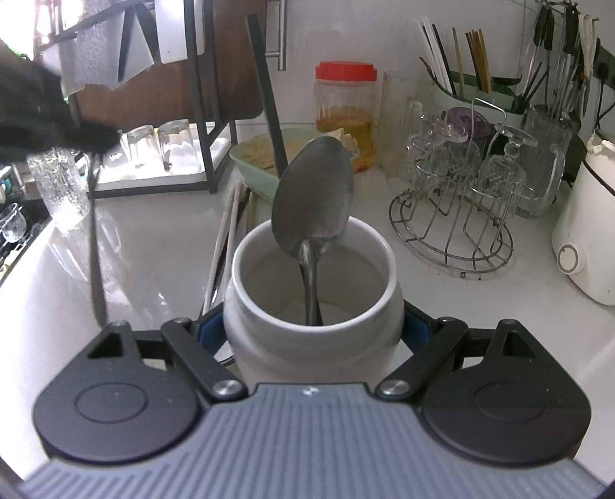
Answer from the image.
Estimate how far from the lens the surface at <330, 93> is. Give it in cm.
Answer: 36.8 centimetres
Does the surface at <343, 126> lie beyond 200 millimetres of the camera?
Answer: yes
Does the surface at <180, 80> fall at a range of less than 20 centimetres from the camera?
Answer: no
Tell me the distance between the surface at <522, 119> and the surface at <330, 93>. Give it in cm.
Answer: 30.7 centimetres
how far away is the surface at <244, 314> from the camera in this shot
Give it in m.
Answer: 0.086 metres
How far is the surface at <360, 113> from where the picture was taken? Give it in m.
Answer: 0.382 metres
